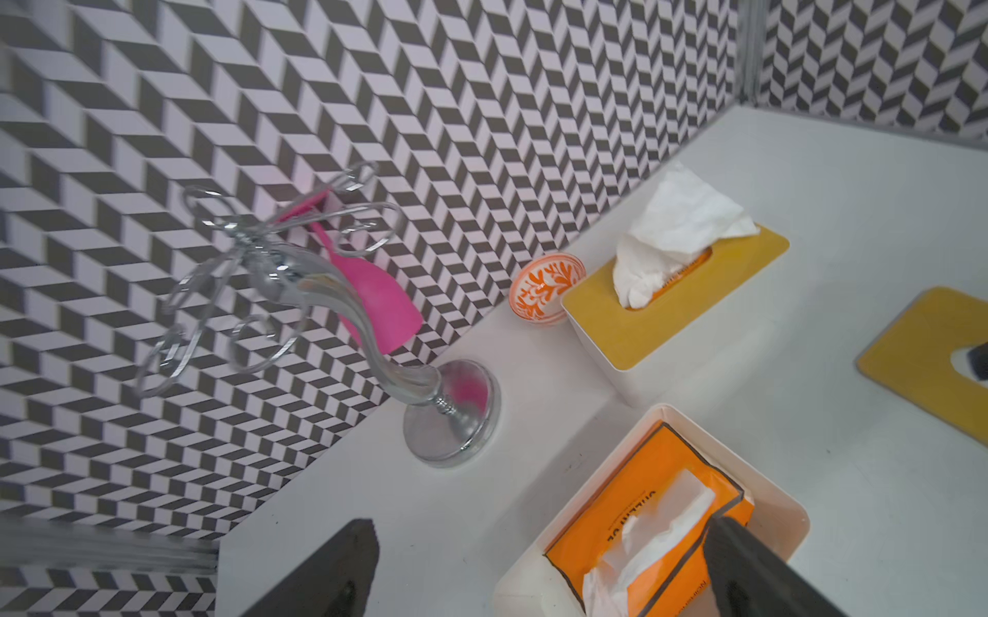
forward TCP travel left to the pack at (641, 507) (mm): 129
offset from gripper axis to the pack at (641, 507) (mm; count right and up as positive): +94, -159
